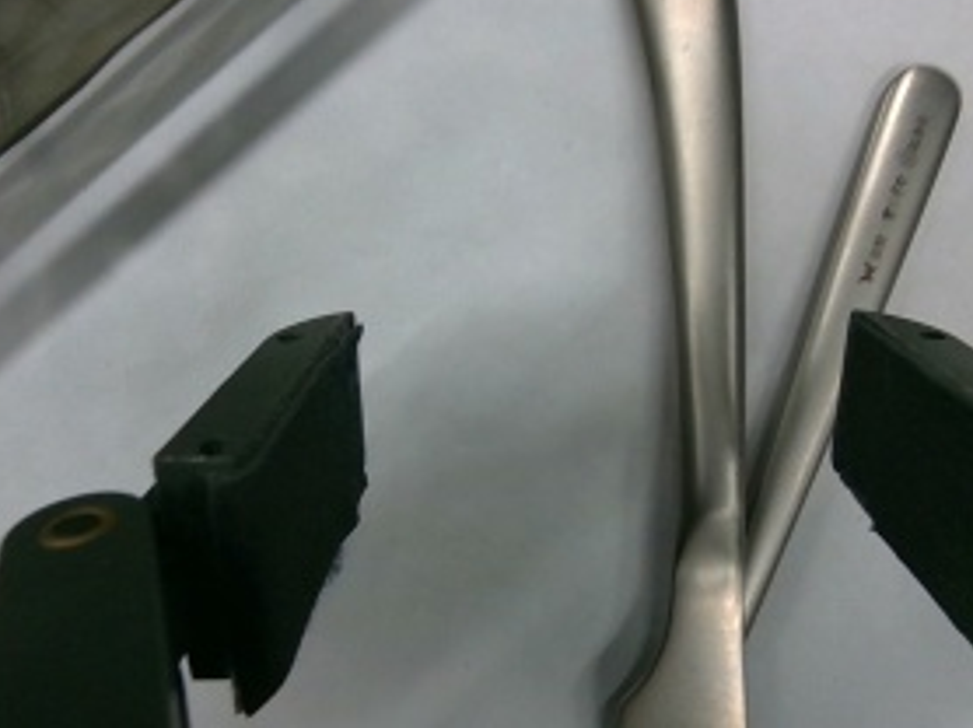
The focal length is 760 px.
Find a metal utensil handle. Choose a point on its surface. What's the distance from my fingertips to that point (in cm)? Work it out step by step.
Where the fingertips would meet: pixel (603, 359), depth: about 11.4 cm
Metal utensil handle: pixel (908, 141), depth: about 12.8 cm
Ahead = object depth - fingertip depth = 12.8 - 11.4 = 1.4 cm
Right of the fingertips: about 5.3 cm
Down from the fingertips: about -3.6 cm
Distance = sqrt(ahead^2 + right^2 + down^2) = sqrt(1.4^2 + 5.3^2 + (-3.6)^2) = 6.6 cm
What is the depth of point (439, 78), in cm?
12.6
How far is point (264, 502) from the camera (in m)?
0.067
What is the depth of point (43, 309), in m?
0.123
